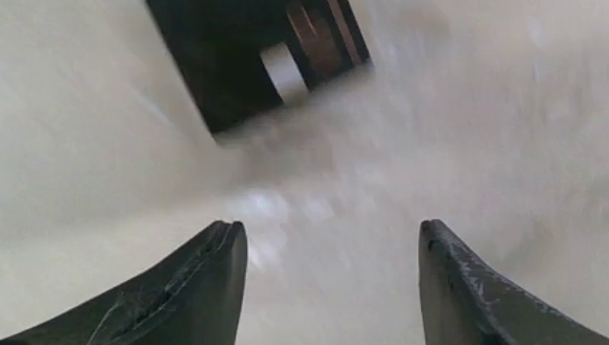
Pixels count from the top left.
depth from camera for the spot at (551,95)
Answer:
20.0 centimeters
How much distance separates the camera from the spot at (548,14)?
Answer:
19.3 centimeters
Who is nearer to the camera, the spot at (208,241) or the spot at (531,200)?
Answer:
the spot at (208,241)
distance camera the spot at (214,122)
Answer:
17.8 centimeters
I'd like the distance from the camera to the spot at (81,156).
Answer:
17.4 centimeters
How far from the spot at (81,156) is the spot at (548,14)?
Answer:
15.1 centimeters
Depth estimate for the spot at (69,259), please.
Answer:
18.0 centimeters
